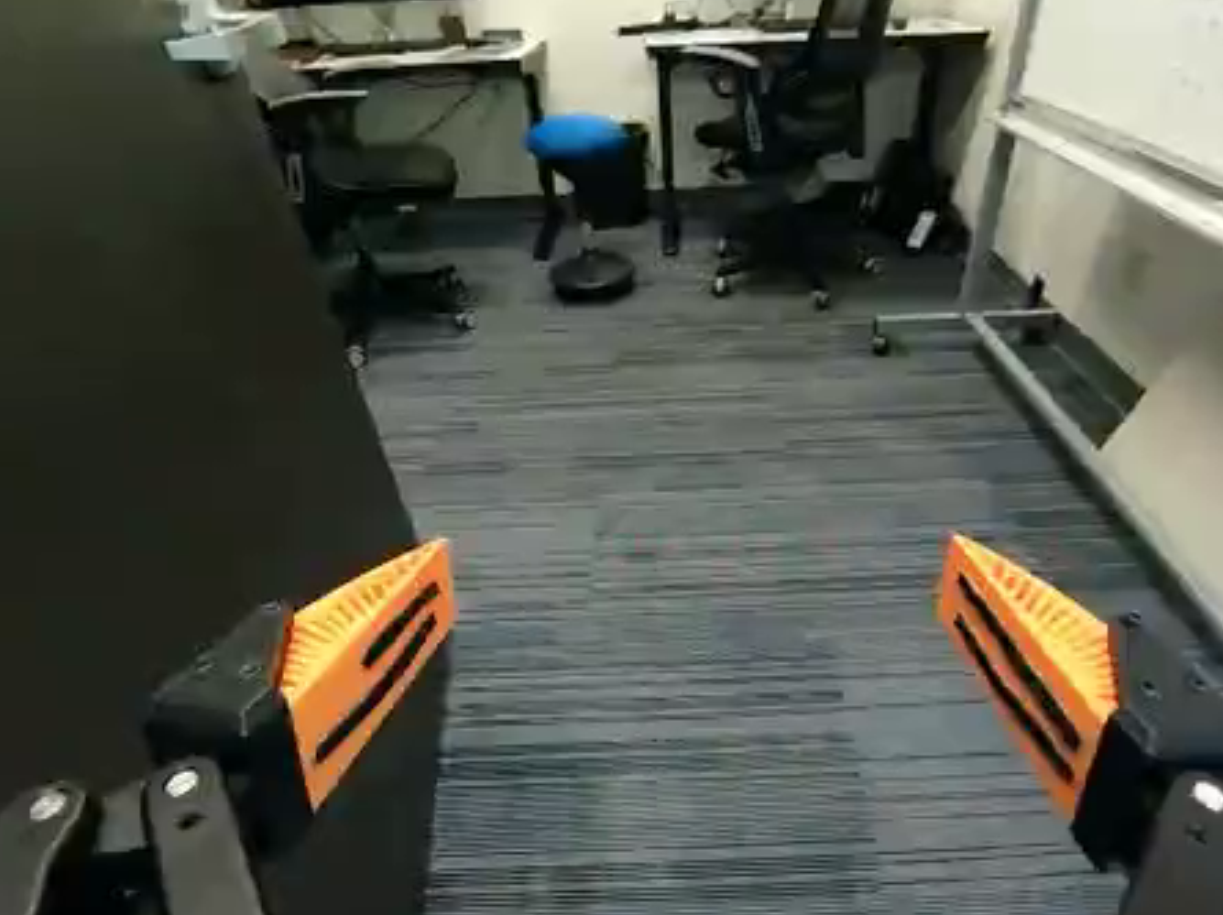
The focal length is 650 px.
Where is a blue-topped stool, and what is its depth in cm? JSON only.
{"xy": [597, 152], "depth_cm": 206.8}
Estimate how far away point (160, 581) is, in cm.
49.0
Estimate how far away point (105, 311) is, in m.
0.48
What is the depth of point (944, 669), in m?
1.12
